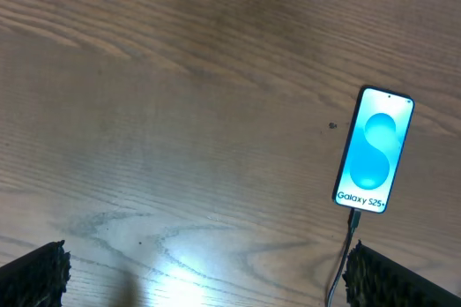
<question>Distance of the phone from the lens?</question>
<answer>373 mm</answer>
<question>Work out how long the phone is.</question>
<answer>160 mm</answer>
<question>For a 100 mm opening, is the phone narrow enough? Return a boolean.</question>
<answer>true</answer>
